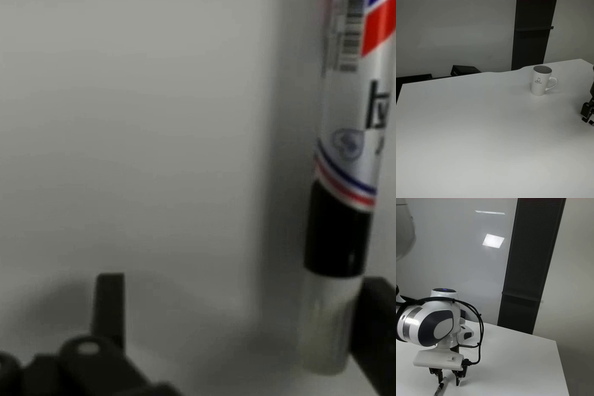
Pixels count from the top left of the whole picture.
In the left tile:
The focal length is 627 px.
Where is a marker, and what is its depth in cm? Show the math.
Pixel: (357, 110)
Edge pixels: (315, 144), (381, 152)
Apparent size = sqrt((381 - 315)^2 + (152 - 144)^2) = 66 px
Real size ≈ 1.4 cm
Depth = focal length * real size / apparent size = 627 * 1.4 / 66 = 13.3 cm
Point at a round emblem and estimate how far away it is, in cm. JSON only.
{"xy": [348, 144], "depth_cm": 14.0}
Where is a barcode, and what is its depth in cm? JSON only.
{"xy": [352, 7], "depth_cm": 13.2}
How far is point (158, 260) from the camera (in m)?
0.171
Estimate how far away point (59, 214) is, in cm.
16.9
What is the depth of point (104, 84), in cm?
15.6
